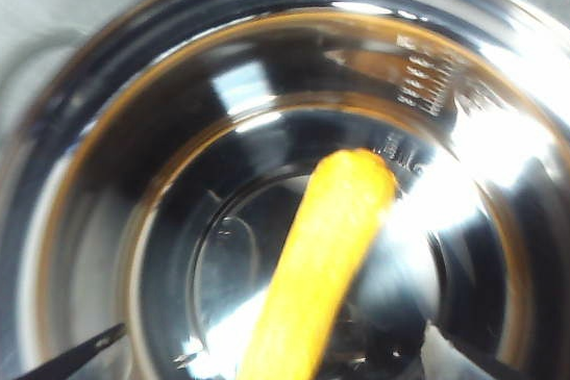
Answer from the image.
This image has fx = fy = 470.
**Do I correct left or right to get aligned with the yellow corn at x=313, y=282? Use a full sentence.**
With the gripper as reference, the yellow corn at x=313, y=282 sits to the right.

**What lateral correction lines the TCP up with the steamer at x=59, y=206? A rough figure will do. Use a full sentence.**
Laterally, the steamer at x=59, y=206 lies away from the gripper tips by 9 centimeters to the left.

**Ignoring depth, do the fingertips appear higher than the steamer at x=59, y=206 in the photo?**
No.

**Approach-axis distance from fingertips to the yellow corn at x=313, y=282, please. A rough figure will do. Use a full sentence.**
The forward offset of the yellow corn at x=313, y=282 from the gripper's fingertips along the gripper's pointing direction is 7 centimeters.

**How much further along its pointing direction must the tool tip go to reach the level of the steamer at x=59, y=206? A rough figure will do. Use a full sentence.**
The approach-axis offset between the TCP and the steamer at x=59, y=206 is 6 centimeters.

